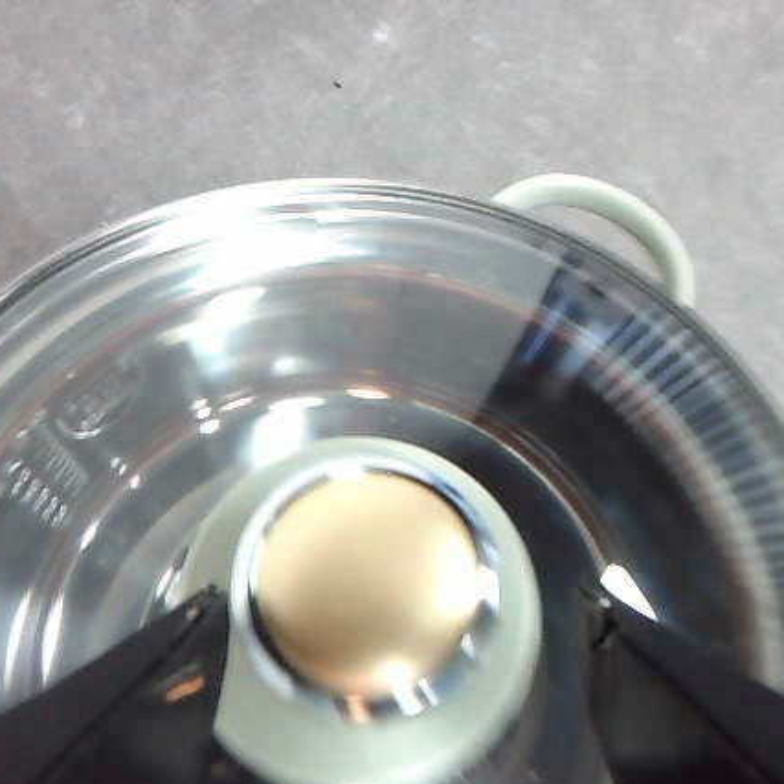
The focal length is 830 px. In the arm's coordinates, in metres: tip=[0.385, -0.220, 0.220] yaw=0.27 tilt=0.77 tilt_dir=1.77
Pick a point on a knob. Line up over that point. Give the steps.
Knob: pixel (360, 768)
Going straight down, the gripper lands at: (397, 620)
Offset right in the picture ≈ -0.005 m
Offset up in the picture ≈ -0.022 m
Picture right, in the arm's axes = (cos(yaw), sin(yaw)) = (cos(0.27), sin(0.27)) = (0.964, 0.267)
Picture up, in the arm's axes = (-sin(yaw), cos(yaw)) = (-0.267, 0.964)
Move = offset right × picture right + offset up × picture up = -0.005 × (0.964, 0.267) + (-0.022) × (-0.267, 0.964) = (0.001, -0.023) m
New position = tip + move = (0.385, -0.220) + (0.001, -0.023) = (0.386, -0.243) m
Length of the move = √(0.001² + (-0.023)²) = 0.023 m
Already lined up (within 0.02 m)? 0.023 ≥ 0.02, so no
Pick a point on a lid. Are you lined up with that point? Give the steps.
Lid: pixel (133, 423)
Going straight down, the gripper lands at: (397, 620)
Offset right in the picture ≈ -0.071 m
Offset up in the picture ≈ 0.071 m
Picture right, in the arm's axes = (cos(yaw), sin(yaw)) = (cos(0.27), sin(0.27)) = (0.964, 0.267)
Picture up, in the arm's axes = (-sin(yaw), cos(yaw)) = (-0.267, 0.964)
Move = offset right × picture right + offset up × picture up = -0.071 × (0.964, 0.267) + 0.071 × (-0.267, 0.964) = (-0.087, 0.049) m
New position = tip + move = (0.385, -0.220) + (-0.087, 0.049) = (0.298, -0.171) m
Length of the move = √((-0.087)² + 0.049²) = 0.100 m
Lined up (within 0.02 m)? 0.100 ≥ 0.02, so no
